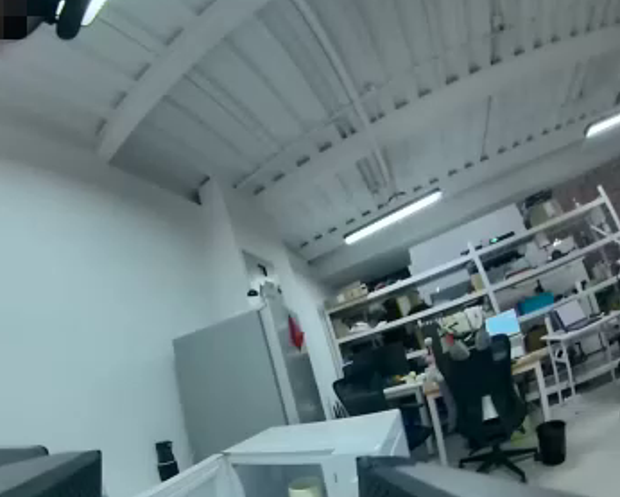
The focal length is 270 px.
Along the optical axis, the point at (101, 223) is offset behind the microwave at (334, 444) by 0.7 m.
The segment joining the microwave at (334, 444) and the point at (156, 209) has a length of 1.8 m.
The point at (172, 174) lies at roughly 2.1 m from the camera.
